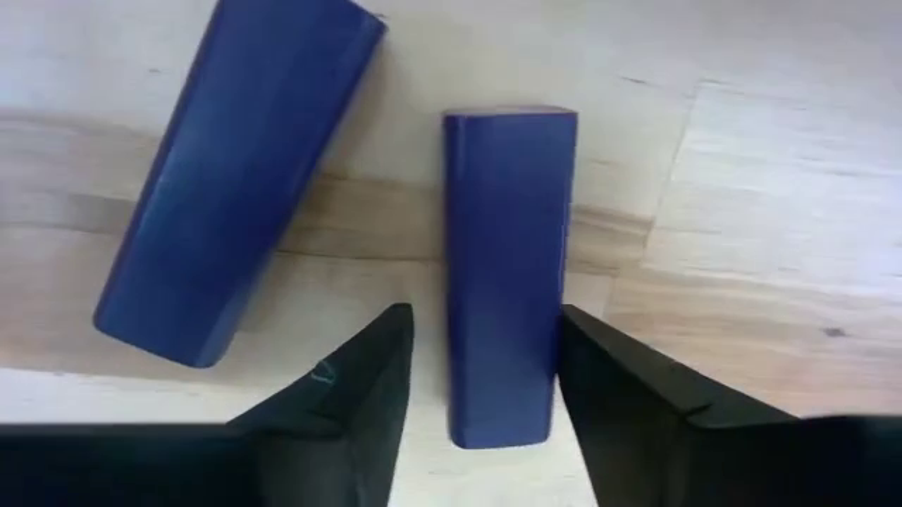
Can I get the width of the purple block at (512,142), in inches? 0.9 inches.
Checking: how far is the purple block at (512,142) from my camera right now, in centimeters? 8.2 centimeters.
